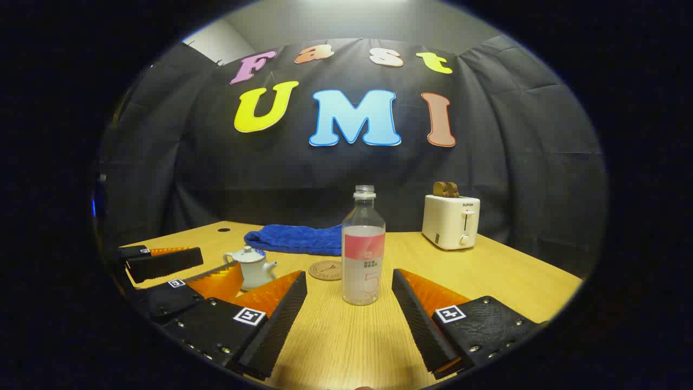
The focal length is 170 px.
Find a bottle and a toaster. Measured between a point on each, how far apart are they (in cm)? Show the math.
Bottle: pixel (363, 254), depth ~ 20.1 cm
Toaster: pixel (450, 221), depth ~ 38.7 cm
Gap across the image ~ 24.4 cm
Depth gap = 38.7 - 20.1 = 18.6 cm
Distance = sqrt(gap across the image**2 + depth gap**2) = sqrt(24.4**2 + 18.6**2) = 30.7 cm
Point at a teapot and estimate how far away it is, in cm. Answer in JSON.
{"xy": [252, 266], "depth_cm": 22.2}
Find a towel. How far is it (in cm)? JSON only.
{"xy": [292, 239], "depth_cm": 46.8}
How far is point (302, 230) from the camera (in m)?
0.524
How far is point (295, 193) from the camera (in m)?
0.668
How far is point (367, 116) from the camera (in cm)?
62.9
